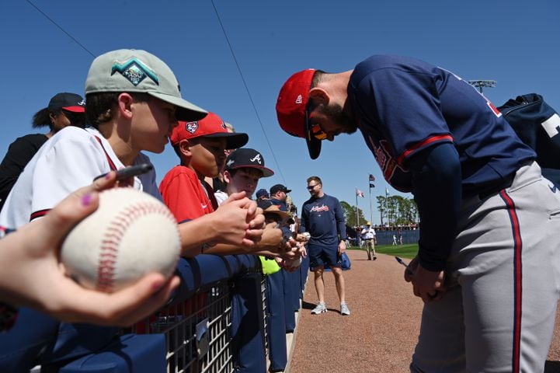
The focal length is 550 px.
how long is the gray baseball cap at pixel <140, 78> actually, not in the image
(in feet)
1.0

What depth would a depth sensor at the camera report for the navy cap with a logo at pixel <247, 161> (feet)?
7.4

I want the one farther from the camera, the red baseball cap at pixel <297, 109> or the navy blue jersey at pixel <430, 120>.
red baseball cap

